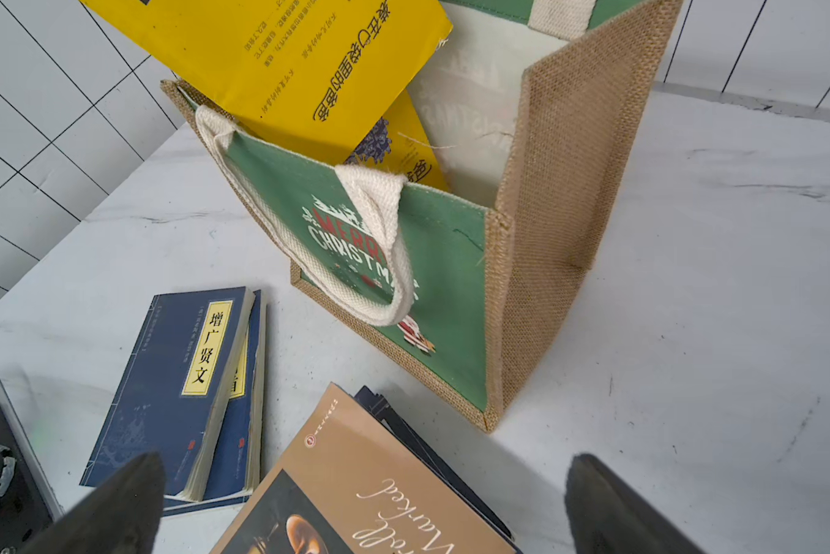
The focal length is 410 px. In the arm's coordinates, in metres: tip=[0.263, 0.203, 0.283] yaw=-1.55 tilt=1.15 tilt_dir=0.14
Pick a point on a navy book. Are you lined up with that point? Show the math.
Navy book: pixel (165, 416)
Where the gripper would land if lowered straight down: (446, 547)
Offset right in the image ~ -0.253 m
Offset up in the image ~ 0.098 m
Image right, in the arm's axes = (cos(yaw), sin(yaw)) = (cos(-1.55), sin(-1.55)) = (0.021, -1.000)
Image up, in the arm's axes = (-sin(yaw), cos(yaw)) = (1.000, 0.021)
Move = offset right * image right + offset up * image up = -0.253 * (0.021, -1.000) + 0.098 * (1.000, 0.021) = (0.093, 0.255) m
New position = tip + move = (0.263, 0.203) + (0.093, 0.255) = (0.356, 0.458) m
Length of the move = sqrt(0.093**2 + 0.255**2) = 0.271 m
Lined up (within 0.02 m)? 0.271 >= 0.02, so no
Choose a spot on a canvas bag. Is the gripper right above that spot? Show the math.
Canvas bag: pixel (450, 278)
Where the gripper would land if lowered straight down: (446, 547)
Offset right in the image ~ 0.024 m
Offset up in the image ~ 0.107 m
Image right, in the arm's axes = (cos(yaw), sin(yaw)) = (cos(-1.55), sin(-1.55)) = (0.021, -1.000)
Image up, in the arm's axes = (-sin(yaw), cos(yaw)) = (1.000, 0.021)
Move = offset right * image right + offset up * image up = 0.024 * (0.021, -1.000) + 0.107 * (1.000, 0.021) = (0.108, -0.022) m
New position = tip + move = (0.263, 0.203) + (0.108, -0.022) = (0.371, 0.181) m
Length of the move = sqrt(0.108**2 + (-0.022)**2) = 0.110 m
Lined up (within 0.02 m)? 0.110 >= 0.02, so no
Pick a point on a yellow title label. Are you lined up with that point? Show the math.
Yellow title label: pixel (218, 311)
Where the gripper would land if lowered straight down: (446, 547)
Offset right in the image ~ -0.219 m
Offset up in the image ~ 0.194 m
Image right, in the arm's axes = (cos(yaw), sin(yaw)) = (cos(-1.55), sin(-1.55)) = (0.021, -1.000)
Image up, in the arm's axes = (-sin(yaw), cos(yaw)) = (1.000, 0.021)
Move = offset right * image right + offset up * image up = -0.219 * (0.021, -1.000) + 0.194 * (1.000, 0.021) = (0.189, 0.223) m
New position = tip + move = (0.263, 0.203) + (0.189, 0.223) = (0.452, 0.426) m
Length of the move = sqrt(0.189**2 + 0.223**2) = 0.292 m
Lined up (within 0.02 m)? 0.292 >= 0.02, so no
